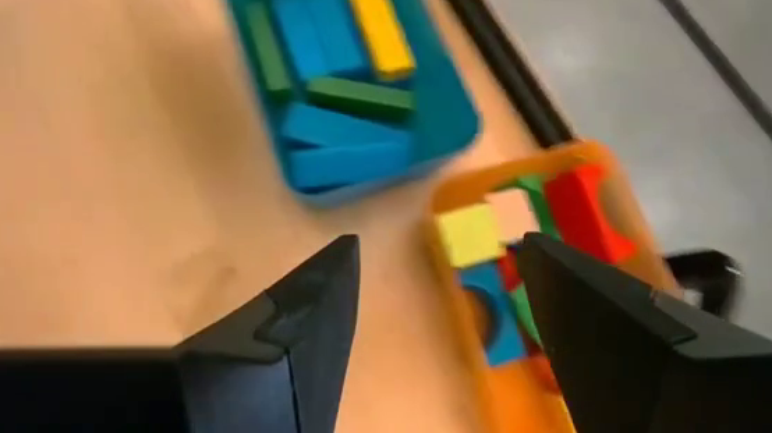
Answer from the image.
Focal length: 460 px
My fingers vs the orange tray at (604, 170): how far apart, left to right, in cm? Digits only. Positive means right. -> 12.3
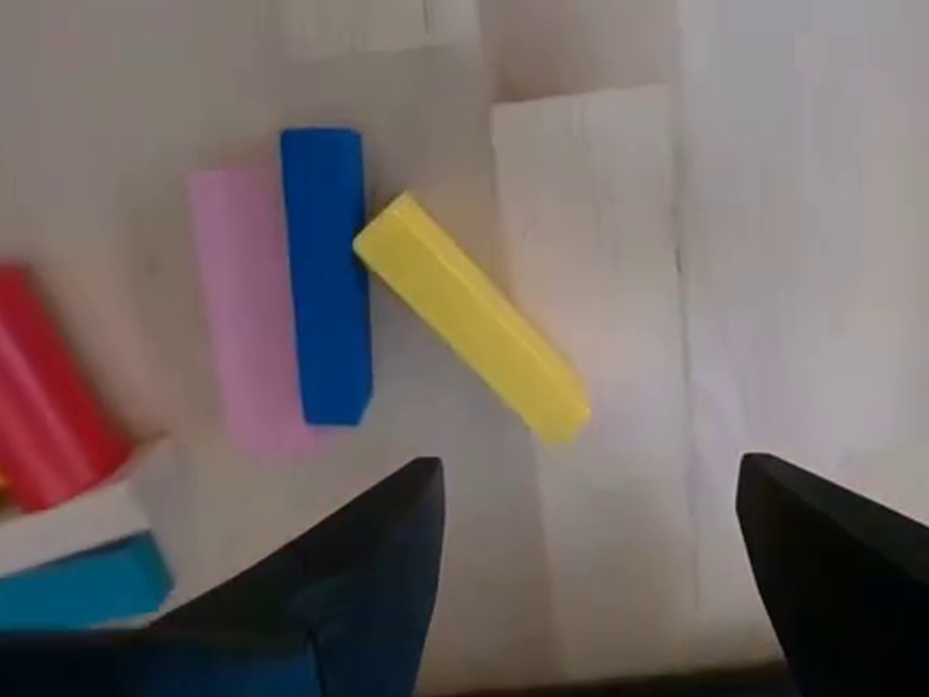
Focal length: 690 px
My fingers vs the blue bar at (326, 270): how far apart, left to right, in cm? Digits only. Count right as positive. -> -5.7
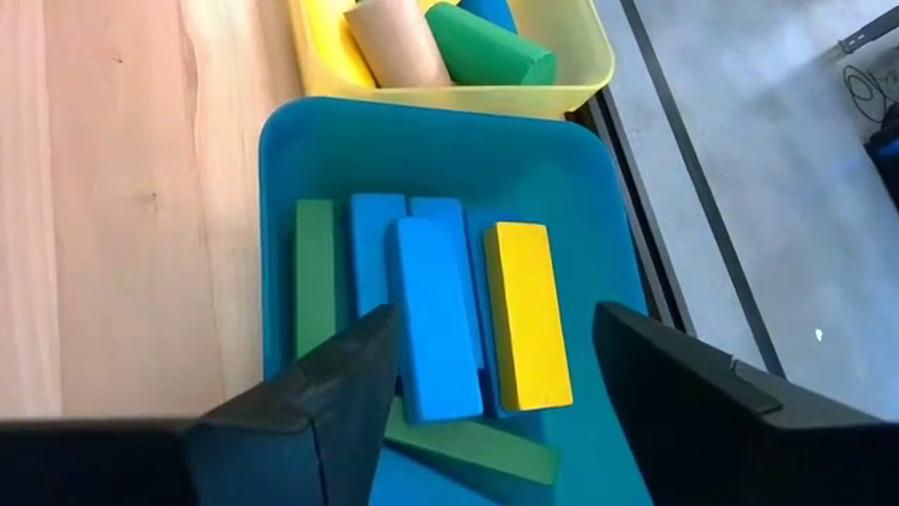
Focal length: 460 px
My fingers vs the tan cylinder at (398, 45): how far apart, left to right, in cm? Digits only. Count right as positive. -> -3.0
